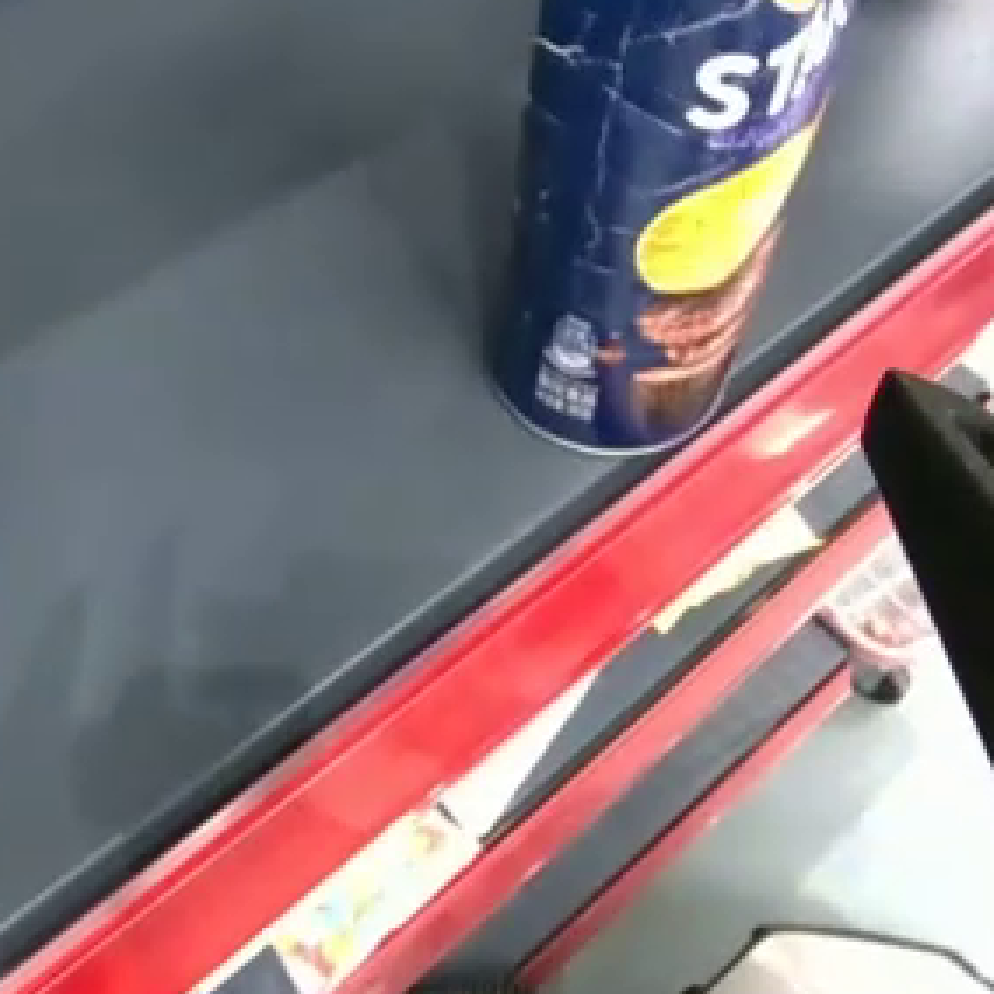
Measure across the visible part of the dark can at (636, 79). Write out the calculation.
True span ≈ 5.9 cm
Opposite edges: (536, 41), (807, 146)
Apparent span = √((807 - 536)² + (146 - 41)²) = 291 px
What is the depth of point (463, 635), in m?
0.279
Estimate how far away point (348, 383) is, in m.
0.318
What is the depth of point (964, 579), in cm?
11.0
